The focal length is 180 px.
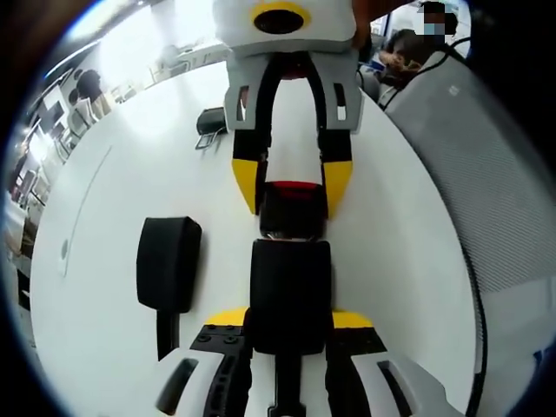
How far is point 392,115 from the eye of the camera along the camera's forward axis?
0.245 m

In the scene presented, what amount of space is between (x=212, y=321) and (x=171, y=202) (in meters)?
0.136

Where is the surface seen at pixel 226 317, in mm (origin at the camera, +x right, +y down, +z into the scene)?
(-33, 52, 87)

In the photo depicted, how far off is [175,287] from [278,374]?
91 millimetres

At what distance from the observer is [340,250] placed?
14.4 cm

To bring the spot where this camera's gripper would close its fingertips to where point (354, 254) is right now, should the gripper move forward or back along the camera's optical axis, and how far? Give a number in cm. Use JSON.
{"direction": "forward", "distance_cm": 2.6}

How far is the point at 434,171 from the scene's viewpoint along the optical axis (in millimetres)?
195

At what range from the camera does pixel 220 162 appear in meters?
0.187

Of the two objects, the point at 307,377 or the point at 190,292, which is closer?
the point at 307,377

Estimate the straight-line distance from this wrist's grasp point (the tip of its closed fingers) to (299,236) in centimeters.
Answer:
5.1

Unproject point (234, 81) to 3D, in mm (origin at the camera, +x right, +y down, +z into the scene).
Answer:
(-38, -102, 101)

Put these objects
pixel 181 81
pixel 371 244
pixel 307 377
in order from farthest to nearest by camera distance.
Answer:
pixel 181 81 → pixel 371 244 → pixel 307 377

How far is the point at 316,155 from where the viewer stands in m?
0.191

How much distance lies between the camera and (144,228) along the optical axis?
0.118m

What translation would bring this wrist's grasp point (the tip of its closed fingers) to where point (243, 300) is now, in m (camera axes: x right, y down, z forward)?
(-0.035, -0.001, 0.010)

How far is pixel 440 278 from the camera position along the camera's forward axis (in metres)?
0.128

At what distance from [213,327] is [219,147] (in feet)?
0.636

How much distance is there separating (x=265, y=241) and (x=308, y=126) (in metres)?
0.177

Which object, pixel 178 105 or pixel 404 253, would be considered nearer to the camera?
pixel 404 253

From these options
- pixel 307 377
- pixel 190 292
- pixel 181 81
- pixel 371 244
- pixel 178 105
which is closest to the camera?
pixel 307 377

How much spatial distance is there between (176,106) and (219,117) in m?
0.187

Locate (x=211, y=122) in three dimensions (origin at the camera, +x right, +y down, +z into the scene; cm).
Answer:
(-9.6, -12.8, 19.6)

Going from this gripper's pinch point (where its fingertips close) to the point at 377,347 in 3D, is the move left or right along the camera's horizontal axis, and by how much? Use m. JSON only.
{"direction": "right", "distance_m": 0.035}

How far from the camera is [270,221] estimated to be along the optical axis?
13.4 centimetres

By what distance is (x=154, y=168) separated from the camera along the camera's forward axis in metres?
0.188

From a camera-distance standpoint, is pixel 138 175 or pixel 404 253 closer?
pixel 404 253

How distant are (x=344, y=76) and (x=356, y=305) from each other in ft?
0.550
